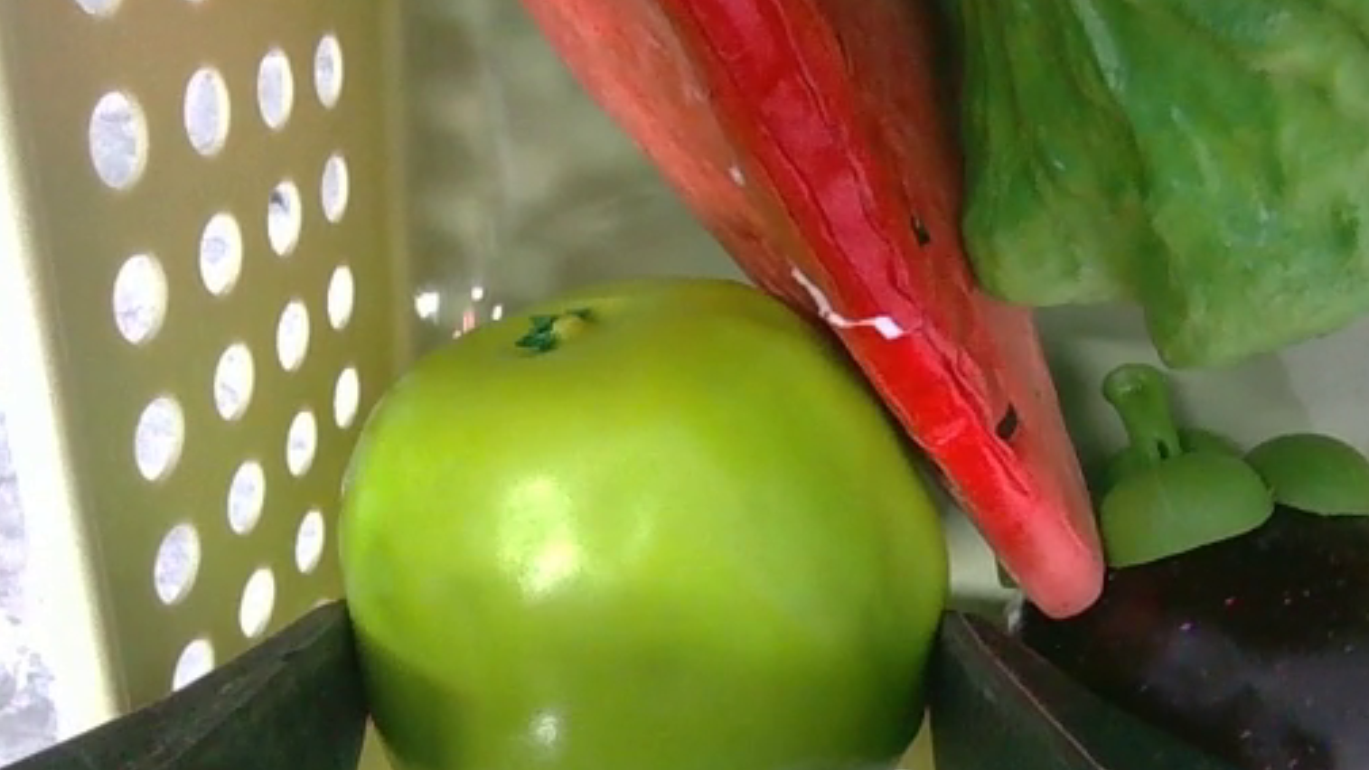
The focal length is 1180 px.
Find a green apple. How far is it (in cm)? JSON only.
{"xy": [643, 530], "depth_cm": 11.7}
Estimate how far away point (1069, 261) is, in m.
0.13
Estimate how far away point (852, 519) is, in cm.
12.5
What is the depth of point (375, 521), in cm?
12.7
